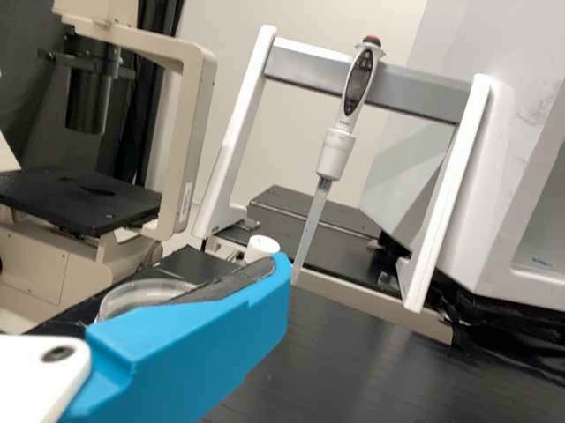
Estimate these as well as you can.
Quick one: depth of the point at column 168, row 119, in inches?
49.0 in

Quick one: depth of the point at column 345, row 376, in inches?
12.2 in

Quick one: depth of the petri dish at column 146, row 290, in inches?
12.6 in

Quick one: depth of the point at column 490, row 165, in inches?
17.7 in

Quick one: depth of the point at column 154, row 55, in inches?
17.3 in

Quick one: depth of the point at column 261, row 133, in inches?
48.6 in

